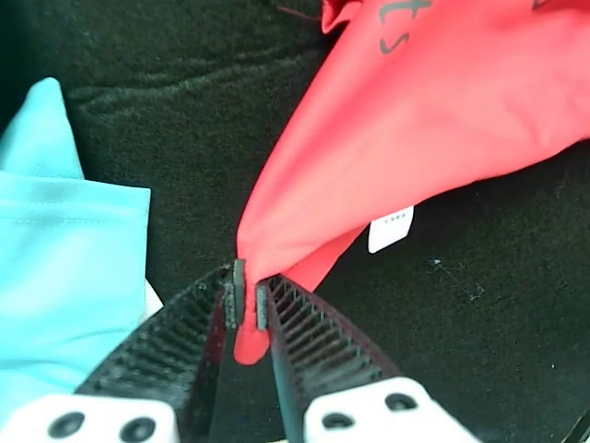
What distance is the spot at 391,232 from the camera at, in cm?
Around 19.5 centimeters
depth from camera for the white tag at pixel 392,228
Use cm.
Around 19.5 centimeters
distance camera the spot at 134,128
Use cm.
Around 17.7 centimeters
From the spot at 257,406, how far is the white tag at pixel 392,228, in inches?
Around 4.7 inches
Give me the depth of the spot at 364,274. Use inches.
Around 8.0 inches
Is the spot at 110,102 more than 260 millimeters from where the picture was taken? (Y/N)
N
